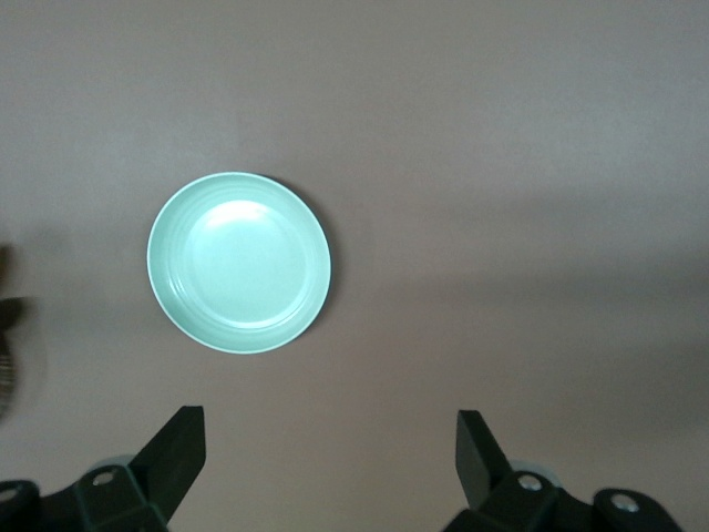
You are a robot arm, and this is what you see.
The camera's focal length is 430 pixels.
Width-wise, the plate comes in at 19.9 centimeters.
The photo places the plate at a depth of 48.3 centimeters.
